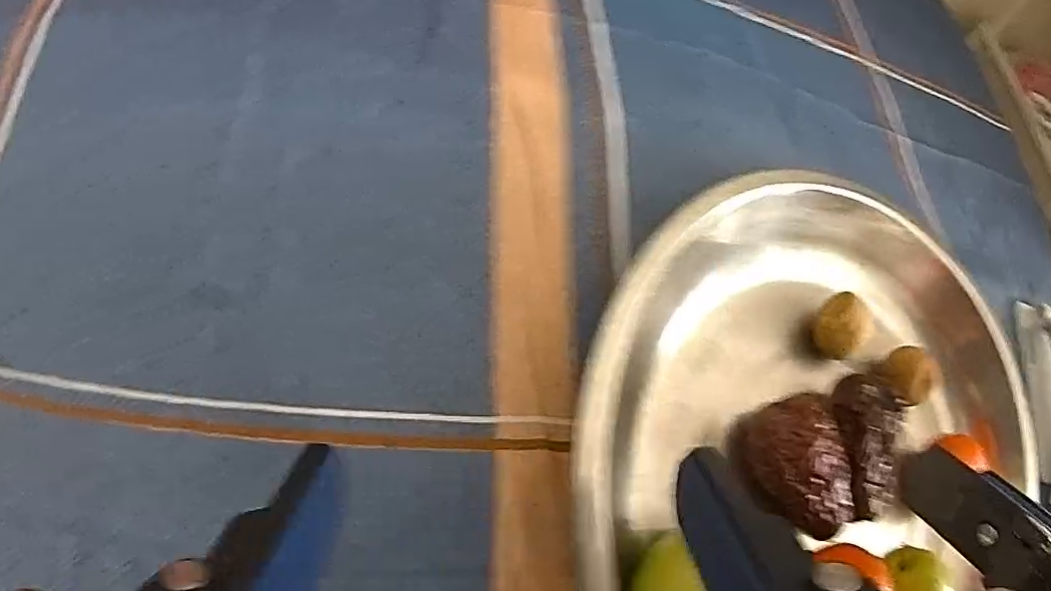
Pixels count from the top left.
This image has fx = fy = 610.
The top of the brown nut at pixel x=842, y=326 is 19 millimetres above the table.
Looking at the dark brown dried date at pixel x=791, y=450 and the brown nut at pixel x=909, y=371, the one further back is the brown nut.
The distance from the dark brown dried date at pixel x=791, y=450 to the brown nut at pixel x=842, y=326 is 62 millimetres.
